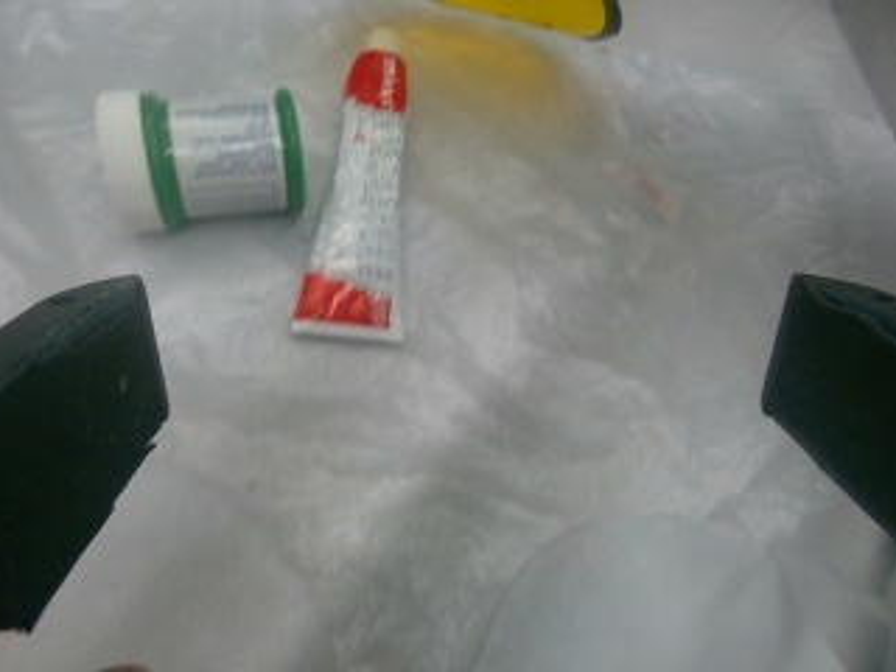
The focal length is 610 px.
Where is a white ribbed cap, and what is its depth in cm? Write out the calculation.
Pixel: (119, 105)
Edges: (114, 94), (139, 229)
Span in the image = √((139 - 114)² + (229 - 94)²) = 137 px
True span ≈ 3.9 cm
Depth = focal length × true span / span in the image = 610 × 3.9 / 137 = 17.4 cm
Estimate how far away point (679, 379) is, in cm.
19.9
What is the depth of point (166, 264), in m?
0.187
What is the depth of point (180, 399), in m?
0.168
